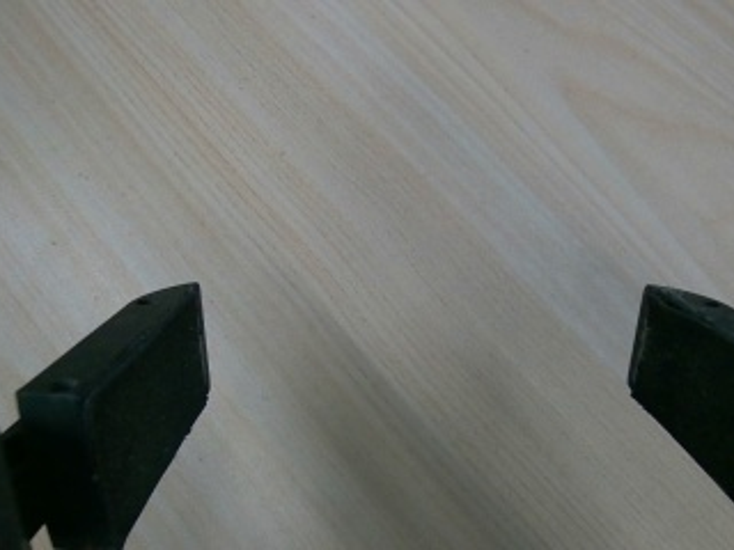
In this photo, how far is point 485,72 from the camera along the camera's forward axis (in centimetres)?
15.3

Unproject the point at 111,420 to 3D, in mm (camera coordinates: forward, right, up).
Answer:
(63, -32, -18)

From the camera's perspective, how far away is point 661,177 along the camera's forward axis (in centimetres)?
14.5

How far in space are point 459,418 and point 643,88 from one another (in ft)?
0.376

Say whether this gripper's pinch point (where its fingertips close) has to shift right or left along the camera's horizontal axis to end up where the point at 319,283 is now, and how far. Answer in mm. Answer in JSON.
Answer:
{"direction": "left", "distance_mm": 24}

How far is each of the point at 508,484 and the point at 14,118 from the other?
0.583ft

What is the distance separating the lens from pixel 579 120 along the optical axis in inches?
5.86

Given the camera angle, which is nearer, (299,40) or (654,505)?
(654,505)

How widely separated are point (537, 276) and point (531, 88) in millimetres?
59

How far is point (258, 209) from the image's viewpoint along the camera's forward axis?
0.474 feet

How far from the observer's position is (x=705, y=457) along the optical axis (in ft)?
0.257

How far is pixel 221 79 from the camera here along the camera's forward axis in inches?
6.02

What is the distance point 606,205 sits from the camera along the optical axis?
0.143m

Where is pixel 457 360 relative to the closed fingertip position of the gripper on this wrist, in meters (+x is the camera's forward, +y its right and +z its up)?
(0.023, 0.014, -0.015)

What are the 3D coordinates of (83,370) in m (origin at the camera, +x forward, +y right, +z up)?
(0.064, -0.036, -0.012)

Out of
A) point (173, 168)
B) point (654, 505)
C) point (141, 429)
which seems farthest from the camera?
point (173, 168)

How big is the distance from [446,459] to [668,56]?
14.0 centimetres

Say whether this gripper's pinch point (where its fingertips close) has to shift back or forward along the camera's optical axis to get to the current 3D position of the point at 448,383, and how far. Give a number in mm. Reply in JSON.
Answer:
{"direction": "forward", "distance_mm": 22}

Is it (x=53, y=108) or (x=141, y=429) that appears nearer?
(x=141, y=429)

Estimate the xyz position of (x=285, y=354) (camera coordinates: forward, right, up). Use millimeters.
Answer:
(136, -22, -22)

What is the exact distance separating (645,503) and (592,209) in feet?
0.263

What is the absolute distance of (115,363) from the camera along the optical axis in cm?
6.6

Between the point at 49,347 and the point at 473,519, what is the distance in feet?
0.404

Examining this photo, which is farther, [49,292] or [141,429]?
[49,292]

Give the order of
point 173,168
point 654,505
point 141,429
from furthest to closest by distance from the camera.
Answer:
point 173,168 > point 654,505 > point 141,429

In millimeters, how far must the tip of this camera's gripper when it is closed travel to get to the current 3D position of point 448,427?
39

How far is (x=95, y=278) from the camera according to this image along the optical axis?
0.462ft
